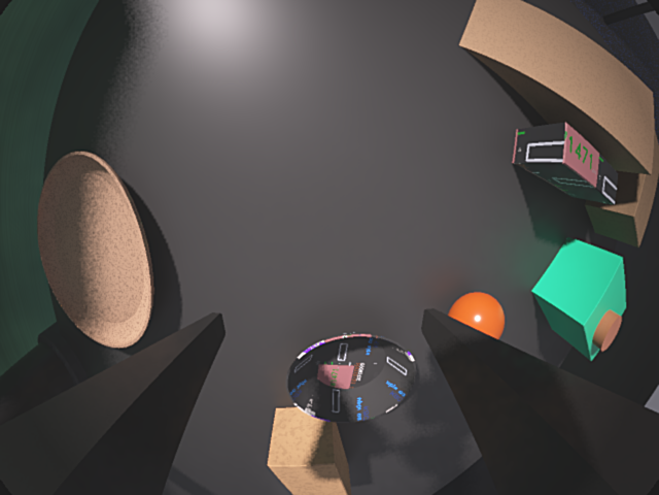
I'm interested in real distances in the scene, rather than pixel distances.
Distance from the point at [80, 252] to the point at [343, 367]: 229 millimetres
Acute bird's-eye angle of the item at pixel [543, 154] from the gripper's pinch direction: 11°
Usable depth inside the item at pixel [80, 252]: 13 millimetres
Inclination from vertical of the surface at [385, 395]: 33°
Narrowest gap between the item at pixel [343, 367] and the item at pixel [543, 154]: 138 millimetres
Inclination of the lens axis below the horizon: 75°
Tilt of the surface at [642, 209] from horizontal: 1°
